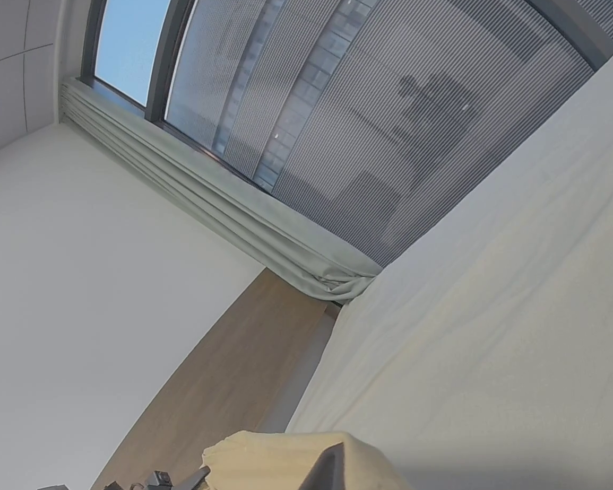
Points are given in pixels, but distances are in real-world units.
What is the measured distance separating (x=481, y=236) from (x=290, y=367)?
92.2 cm

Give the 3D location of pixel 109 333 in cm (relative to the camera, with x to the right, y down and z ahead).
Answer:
(-83.0, 32.3, 99.0)

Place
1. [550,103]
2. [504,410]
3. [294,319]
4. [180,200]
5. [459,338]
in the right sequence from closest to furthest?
[504,410], [459,338], [550,103], [294,319], [180,200]

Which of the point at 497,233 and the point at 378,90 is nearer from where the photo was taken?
the point at 497,233

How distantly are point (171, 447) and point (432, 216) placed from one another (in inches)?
55.30

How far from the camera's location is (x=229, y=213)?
54.50 inches

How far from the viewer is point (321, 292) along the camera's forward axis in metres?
1.354

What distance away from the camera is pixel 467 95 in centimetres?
89.4

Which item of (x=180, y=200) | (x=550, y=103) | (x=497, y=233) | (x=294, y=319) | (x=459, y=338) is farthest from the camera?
(x=180, y=200)

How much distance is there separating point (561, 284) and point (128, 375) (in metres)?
1.297

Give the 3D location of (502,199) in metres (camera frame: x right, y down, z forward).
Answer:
(0.492, -0.138, 0.607)

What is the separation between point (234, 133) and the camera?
1409 millimetres

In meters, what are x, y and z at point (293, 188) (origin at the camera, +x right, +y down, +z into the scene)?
(-0.070, -0.285, 1.417)

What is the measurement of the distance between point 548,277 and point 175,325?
4.132ft

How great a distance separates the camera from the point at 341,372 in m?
0.804

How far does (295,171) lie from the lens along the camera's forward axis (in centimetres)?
136.6

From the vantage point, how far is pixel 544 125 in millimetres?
640

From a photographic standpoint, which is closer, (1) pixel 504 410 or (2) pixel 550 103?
(1) pixel 504 410

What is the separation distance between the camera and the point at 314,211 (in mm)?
1427

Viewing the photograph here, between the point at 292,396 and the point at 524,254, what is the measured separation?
999 millimetres

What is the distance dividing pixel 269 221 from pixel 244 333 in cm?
52.5

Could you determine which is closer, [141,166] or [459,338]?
[459,338]

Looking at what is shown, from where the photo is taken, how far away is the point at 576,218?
310 mm
